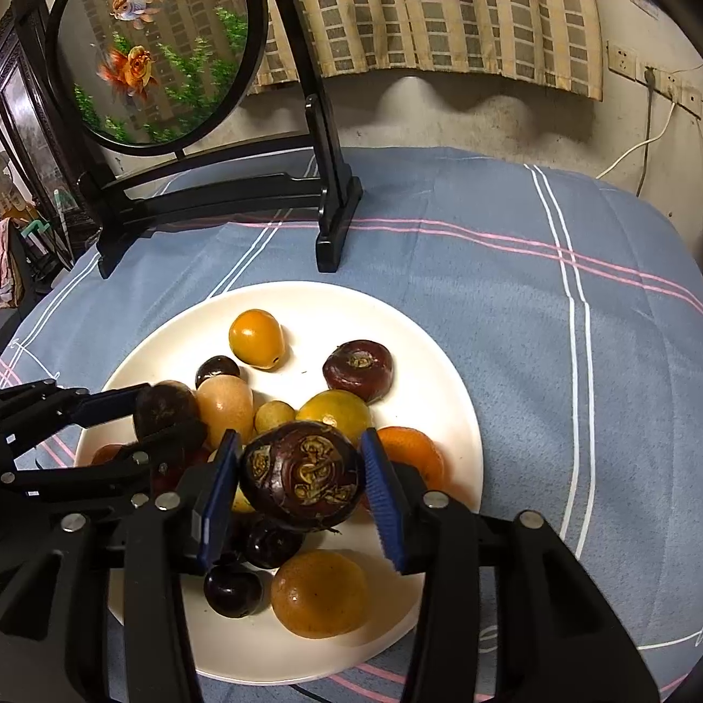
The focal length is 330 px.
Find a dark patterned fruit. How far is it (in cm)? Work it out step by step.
Position in the image: (221, 364)
Edge pixels: (195, 375), (236, 364)
Apparent size = √((236 - 195)² + (375 - 364)²) = 42 px
Actual size ≈ 2.9 cm
Depth = focal length × actual size / apparent size = 330 × 2.9 / 42 = 22.8 cm
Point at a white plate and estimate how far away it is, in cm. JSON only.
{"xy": [320, 316], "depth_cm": 23.1}
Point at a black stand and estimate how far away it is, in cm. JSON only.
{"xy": [335, 191], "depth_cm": 28.9}
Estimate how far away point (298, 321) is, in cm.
23.8
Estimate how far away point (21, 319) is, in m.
1.438
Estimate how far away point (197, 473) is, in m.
0.089
